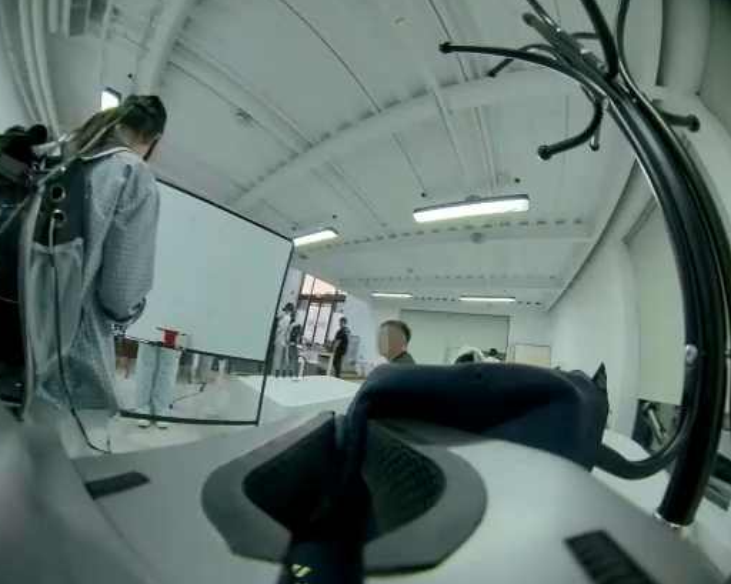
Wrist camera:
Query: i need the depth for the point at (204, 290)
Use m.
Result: Roughly 1.084 m from the viewpoint.
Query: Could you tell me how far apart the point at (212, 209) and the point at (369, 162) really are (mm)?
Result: It's about 1713 mm.
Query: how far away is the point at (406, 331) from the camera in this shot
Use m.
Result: I'd say 1.392 m.
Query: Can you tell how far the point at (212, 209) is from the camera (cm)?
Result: Maybe 112.8 cm.
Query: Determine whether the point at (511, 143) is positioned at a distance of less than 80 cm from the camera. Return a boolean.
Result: False
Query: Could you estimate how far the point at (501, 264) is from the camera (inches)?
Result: 146.0 in, roughly.
